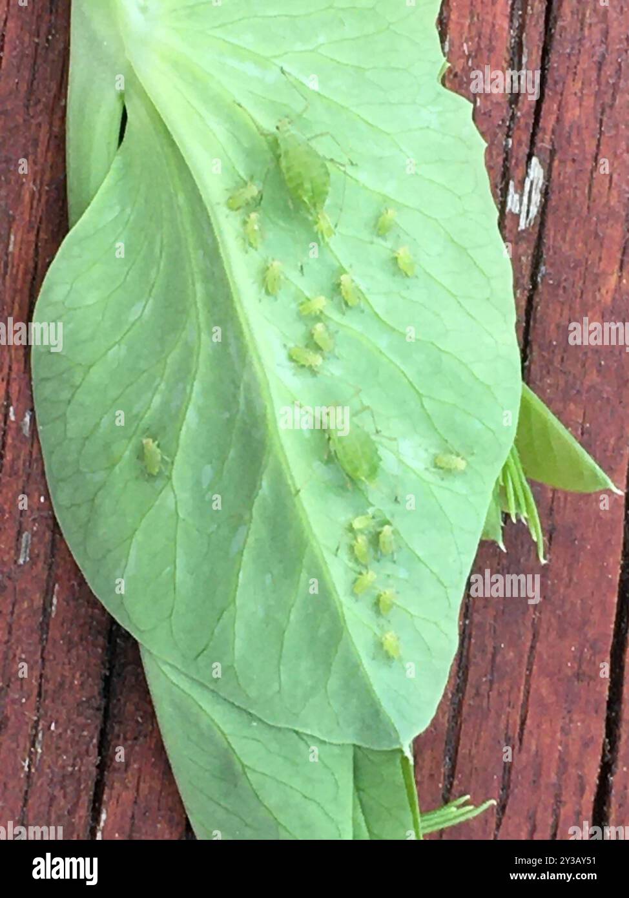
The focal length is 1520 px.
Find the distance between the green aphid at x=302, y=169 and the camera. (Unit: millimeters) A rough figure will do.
61mm

